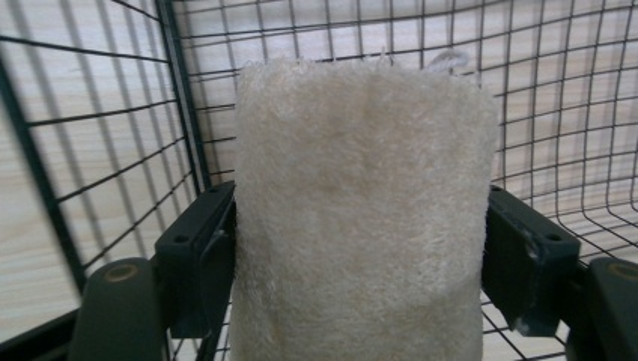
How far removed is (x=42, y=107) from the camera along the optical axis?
126 millimetres

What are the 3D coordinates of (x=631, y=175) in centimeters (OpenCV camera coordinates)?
(15.5, -0.3, 16.1)

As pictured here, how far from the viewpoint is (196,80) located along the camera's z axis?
0.128 m

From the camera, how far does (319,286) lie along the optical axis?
6.8 cm

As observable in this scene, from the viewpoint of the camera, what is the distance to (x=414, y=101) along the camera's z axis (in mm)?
62

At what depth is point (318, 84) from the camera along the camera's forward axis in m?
0.063

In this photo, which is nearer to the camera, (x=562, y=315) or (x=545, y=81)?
(x=562, y=315)

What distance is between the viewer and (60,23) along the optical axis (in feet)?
0.390

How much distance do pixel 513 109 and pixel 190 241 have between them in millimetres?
145

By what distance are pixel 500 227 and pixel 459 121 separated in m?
0.031

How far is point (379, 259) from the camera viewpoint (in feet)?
0.220

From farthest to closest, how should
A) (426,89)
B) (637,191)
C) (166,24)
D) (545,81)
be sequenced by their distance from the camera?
(637,191) > (545,81) > (166,24) > (426,89)

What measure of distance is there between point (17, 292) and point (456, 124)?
0.630 ft

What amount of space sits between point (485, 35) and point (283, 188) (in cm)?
11.9

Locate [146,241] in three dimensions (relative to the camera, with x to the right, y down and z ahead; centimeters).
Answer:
(-7.7, 2.7, 14.5)

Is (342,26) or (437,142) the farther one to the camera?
(342,26)

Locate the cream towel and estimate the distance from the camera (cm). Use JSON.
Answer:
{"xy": [361, 218], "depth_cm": 6.6}

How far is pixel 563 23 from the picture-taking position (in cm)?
13.7
